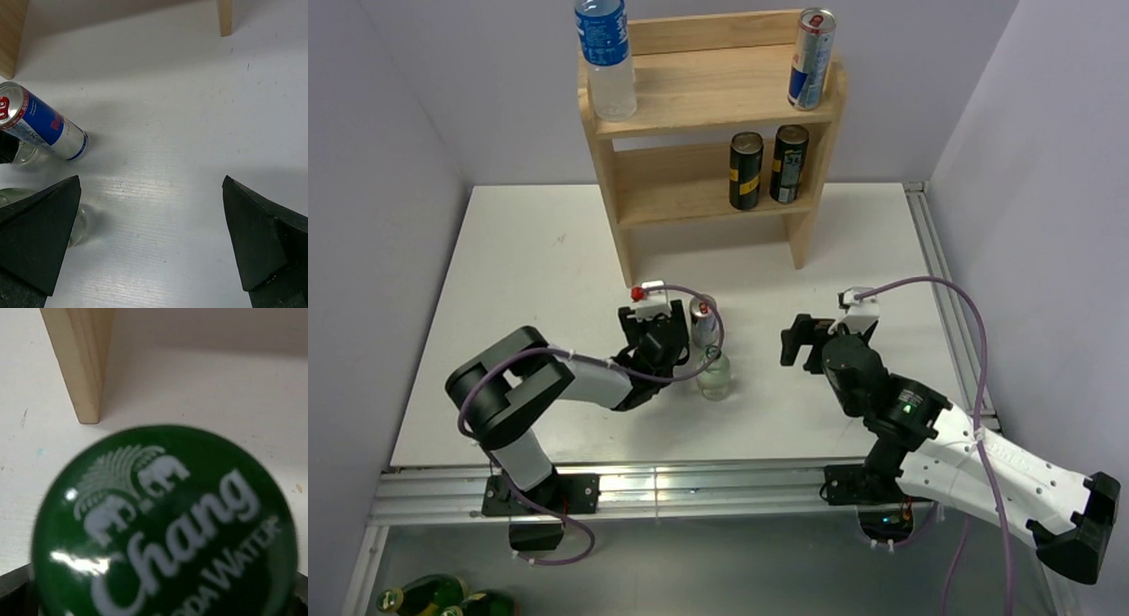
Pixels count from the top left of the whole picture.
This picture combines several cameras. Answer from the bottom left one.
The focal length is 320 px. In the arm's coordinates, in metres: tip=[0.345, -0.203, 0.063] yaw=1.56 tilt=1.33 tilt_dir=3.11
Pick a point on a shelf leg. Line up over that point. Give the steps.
Shelf leg: pixel (81, 364)
Where the gripper would land: (160, 570)
Gap right in the picture ≈ -0.054 m
Gap up in the picture ≈ 0.108 m
Picture right, in the arm's axes = (cos(yaw), sin(yaw)) = (cos(1.56), sin(1.56)) = (0.011, 1.000)
Picture up, in the arm's axes = (-sin(yaw), cos(yaw)) = (-1.000, 0.011)
Move = gap right × picture right + gap up × picture up = -0.054 × (0.011, 1.000) + 0.108 × (-1.000, 0.011) = (-0.109, -0.053) m
Goal = tip + move = (0.345, -0.203) + (-0.109, -0.053) = (0.236, -0.256) m
Length of the move = √((-0.109)² + (-0.053)²) = 0.121 m
Lined up before moving (within 0.02 m)? 0.121 ≥ 0.02, so no
